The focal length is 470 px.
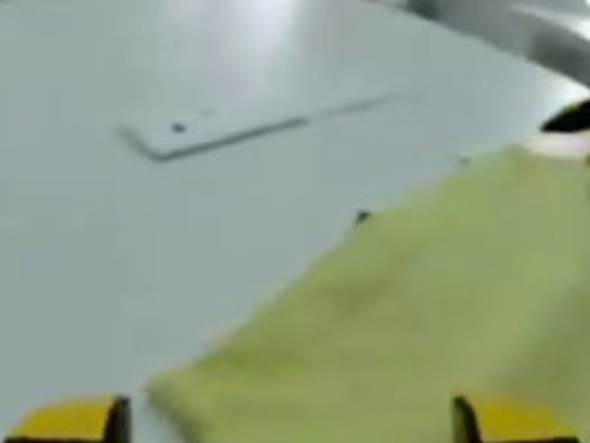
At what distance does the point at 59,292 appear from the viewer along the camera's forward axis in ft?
0.591

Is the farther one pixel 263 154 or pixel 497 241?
pixel 263 154

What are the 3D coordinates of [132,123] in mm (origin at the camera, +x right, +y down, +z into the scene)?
(-111, -67, 307)

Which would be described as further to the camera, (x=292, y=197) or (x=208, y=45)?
(x=208, y=45)

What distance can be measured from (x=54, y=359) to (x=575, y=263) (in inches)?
11.00

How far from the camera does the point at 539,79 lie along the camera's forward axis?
0.654 metres

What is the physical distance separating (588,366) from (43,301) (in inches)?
9.71

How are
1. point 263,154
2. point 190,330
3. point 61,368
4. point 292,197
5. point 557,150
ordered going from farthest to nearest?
point 557,150 > point 263,154 > point 292,197 > point 190,330 > point 61,368

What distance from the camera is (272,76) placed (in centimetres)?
42.4

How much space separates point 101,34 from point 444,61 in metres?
0.441

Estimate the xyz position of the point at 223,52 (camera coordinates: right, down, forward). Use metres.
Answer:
(-0.073, -0.174, 0.463)

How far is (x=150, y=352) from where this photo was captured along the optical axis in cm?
16.7

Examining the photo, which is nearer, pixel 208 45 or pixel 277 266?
pixel 277 266

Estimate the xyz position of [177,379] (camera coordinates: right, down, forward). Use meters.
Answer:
(-0.041, 0.056, 0.157)

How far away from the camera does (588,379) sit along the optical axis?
0.180 m

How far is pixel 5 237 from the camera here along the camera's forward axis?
0.199 metres

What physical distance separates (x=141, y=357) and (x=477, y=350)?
0.450ft

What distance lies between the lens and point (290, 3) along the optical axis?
75.7cm

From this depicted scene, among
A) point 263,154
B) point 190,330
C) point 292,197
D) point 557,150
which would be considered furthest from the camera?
point 557,150

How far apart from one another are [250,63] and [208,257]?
0.287 m

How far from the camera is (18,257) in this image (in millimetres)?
191

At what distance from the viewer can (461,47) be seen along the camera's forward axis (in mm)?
711

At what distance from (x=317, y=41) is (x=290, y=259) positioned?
412mm
